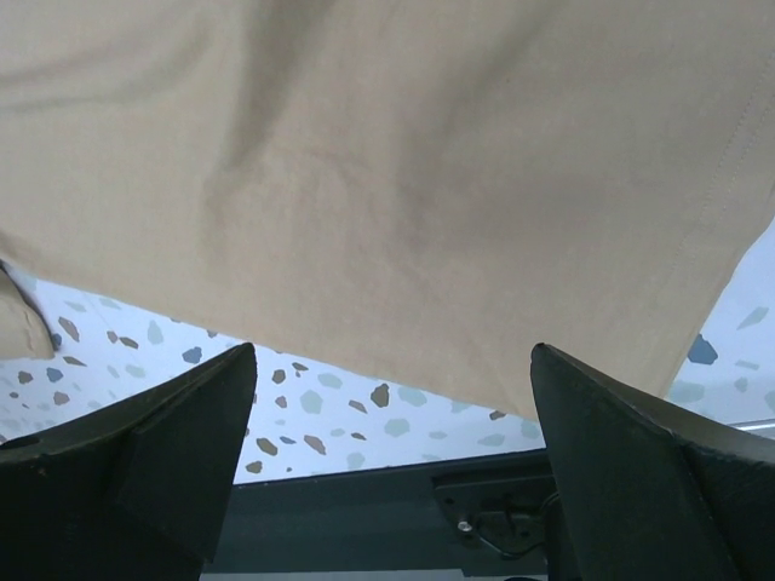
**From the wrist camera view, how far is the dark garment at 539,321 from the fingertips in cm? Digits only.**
No dark garment in view

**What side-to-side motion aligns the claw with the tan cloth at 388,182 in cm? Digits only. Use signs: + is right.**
-0.3

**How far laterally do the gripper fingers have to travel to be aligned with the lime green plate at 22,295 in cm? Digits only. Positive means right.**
Lime green plate not found

